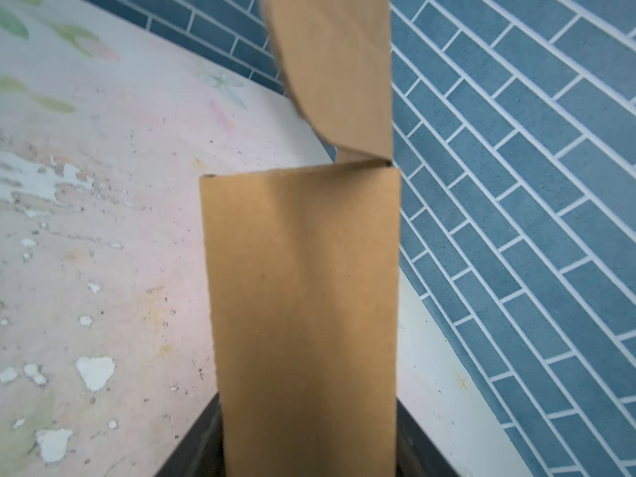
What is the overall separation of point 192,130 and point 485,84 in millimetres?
456

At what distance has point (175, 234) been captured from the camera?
0.796 ft

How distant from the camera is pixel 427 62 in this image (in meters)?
0.520

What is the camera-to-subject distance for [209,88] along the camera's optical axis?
0.447 meters

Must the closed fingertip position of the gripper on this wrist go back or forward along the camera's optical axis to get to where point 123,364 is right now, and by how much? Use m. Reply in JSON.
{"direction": "forward", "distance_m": 0.070}

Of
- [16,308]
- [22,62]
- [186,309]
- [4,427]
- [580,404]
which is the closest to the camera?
[4,427]

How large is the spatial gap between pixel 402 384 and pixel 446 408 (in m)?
0.081

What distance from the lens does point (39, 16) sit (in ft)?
0.970

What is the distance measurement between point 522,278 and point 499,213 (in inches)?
3.85

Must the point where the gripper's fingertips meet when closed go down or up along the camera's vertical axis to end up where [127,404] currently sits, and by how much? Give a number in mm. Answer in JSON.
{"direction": "down", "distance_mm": 40}

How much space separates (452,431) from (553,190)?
1.106 ft

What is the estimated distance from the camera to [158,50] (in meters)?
0.419

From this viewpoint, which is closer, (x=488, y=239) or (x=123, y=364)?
(x=123, y=364)

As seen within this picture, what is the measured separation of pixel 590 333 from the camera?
0.380m

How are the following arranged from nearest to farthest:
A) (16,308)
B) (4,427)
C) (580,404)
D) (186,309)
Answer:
(4,427) < (16,308) < (186,309) < (580,404)

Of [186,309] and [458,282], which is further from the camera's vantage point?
[458,282]

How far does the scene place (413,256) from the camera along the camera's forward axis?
533mm

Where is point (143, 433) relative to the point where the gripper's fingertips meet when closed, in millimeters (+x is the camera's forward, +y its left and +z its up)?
(57, 97, -55)

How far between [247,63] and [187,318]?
0.595 m

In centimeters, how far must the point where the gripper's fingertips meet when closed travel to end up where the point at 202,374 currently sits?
13.0

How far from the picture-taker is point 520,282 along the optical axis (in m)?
0.428

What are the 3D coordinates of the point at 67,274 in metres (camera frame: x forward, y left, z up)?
(0.170, 0.171, -0.023)

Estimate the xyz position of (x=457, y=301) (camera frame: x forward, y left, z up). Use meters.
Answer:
(0.484, -0.241, -0.103)

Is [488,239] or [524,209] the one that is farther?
[488,239]

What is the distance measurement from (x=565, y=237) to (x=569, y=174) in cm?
8.1

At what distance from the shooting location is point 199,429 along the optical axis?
0.071 metres

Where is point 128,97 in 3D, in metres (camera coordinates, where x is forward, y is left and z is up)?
(0.312, 0.226, 0.157)
